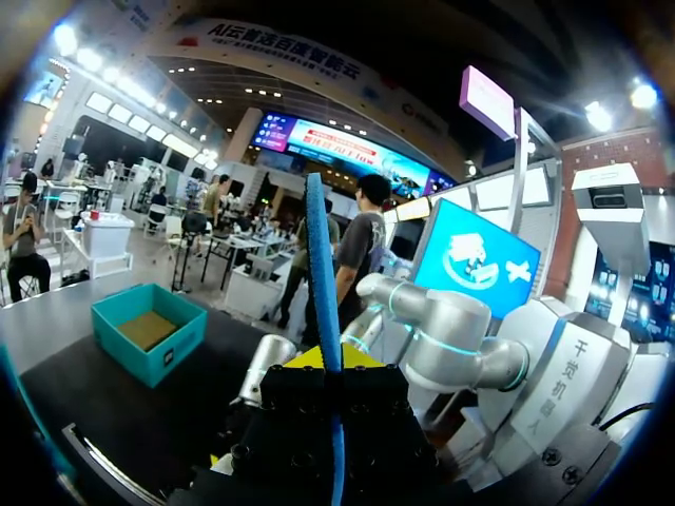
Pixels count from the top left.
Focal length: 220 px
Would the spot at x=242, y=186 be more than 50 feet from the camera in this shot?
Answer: nope
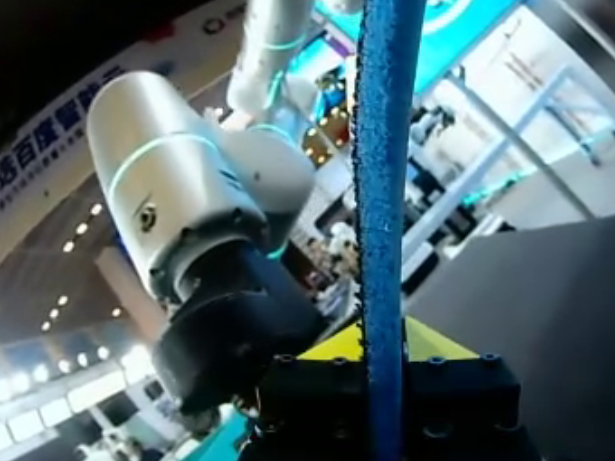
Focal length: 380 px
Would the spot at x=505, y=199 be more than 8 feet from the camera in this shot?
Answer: yep
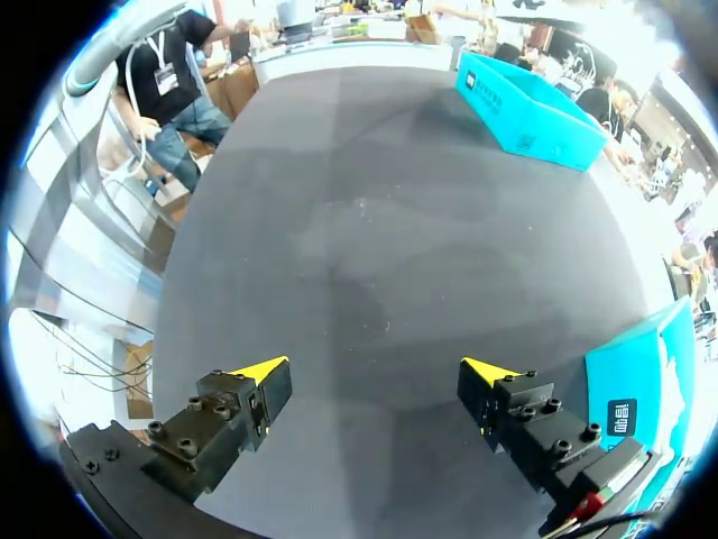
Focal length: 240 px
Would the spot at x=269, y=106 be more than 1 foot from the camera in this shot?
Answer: yep
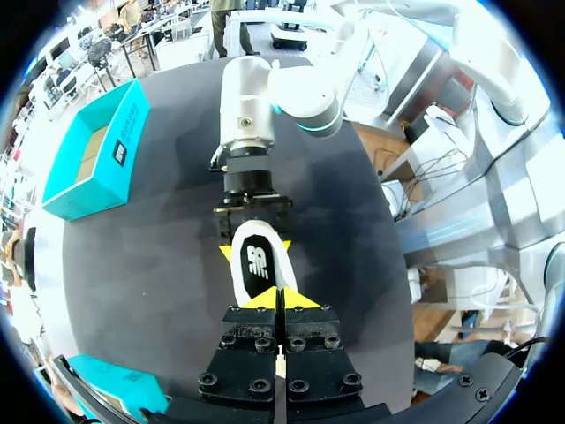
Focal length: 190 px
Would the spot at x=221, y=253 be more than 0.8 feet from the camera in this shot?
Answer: yep
